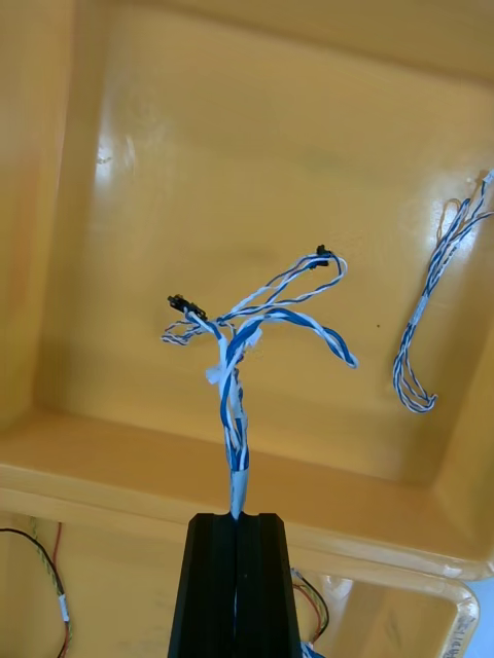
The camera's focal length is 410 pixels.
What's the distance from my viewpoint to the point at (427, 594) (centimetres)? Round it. Around 24 centimetres.
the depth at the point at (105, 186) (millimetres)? Around 259 millimetres.
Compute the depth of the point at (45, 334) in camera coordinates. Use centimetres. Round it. Around 28 centimetres.
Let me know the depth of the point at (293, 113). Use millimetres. Around 247 millimetres.
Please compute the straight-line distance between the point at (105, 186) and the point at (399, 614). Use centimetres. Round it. Around 37 centimetres.
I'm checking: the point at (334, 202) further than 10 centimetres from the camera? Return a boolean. True
